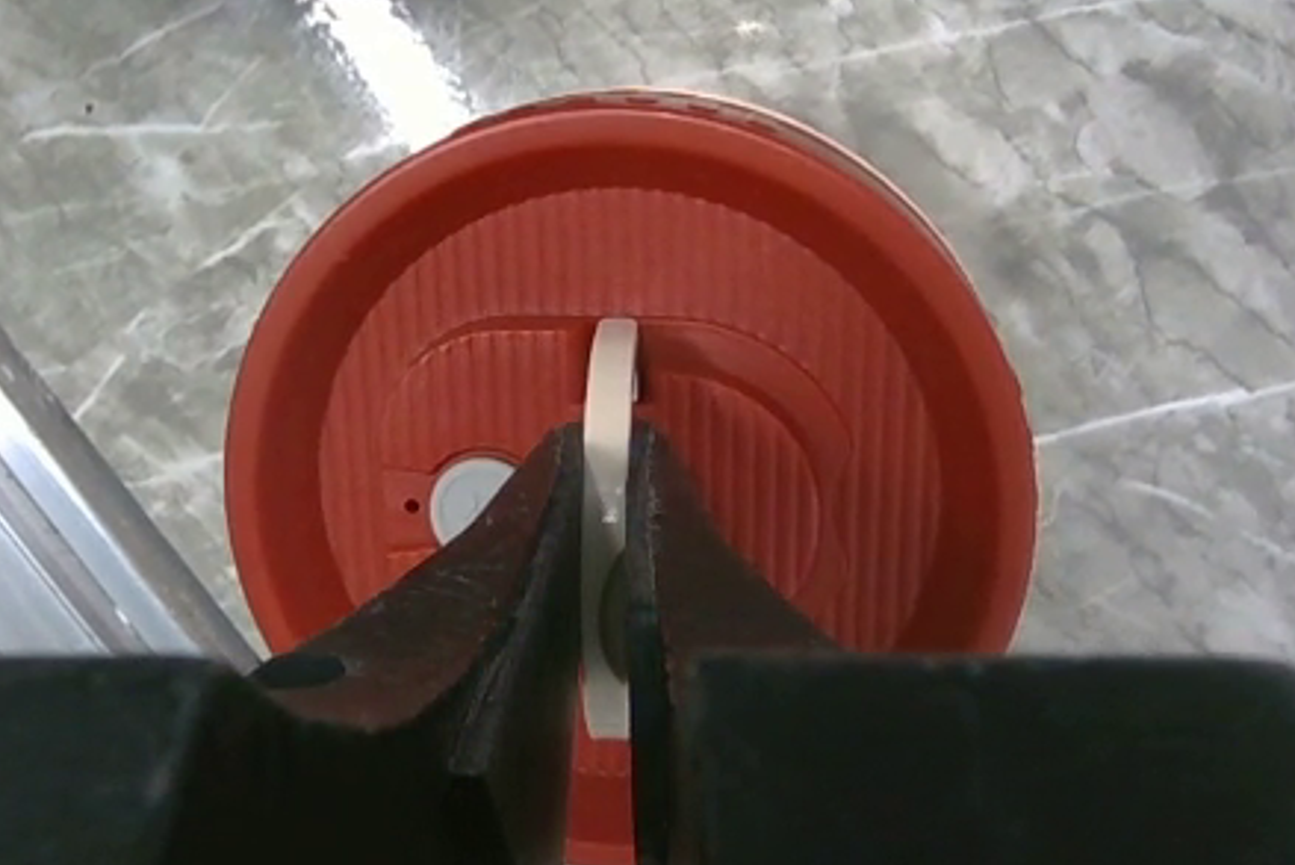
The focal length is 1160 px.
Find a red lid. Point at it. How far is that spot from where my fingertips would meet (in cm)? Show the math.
Where the fingertips would meet: at (606, 459), depth ~ 14.9 cm
Red lid: at (824, 373), depth ~ 16.0 cm
Forward = object depth - fingertip depth = 16.0 - 14.9 = 1.1 cm
Right of the fingertips ~ 3.0 cm
Down from the fingertips ~ -1.0 cm
Total distance = sqrt(forward**2 + right**2 + down**2) = sqrt(1.1**2 + 3.0**2 + (-1.0)**2) = 3.3 cm
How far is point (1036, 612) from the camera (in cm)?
22.8
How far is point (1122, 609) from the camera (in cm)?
22.6
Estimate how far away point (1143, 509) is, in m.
0.22
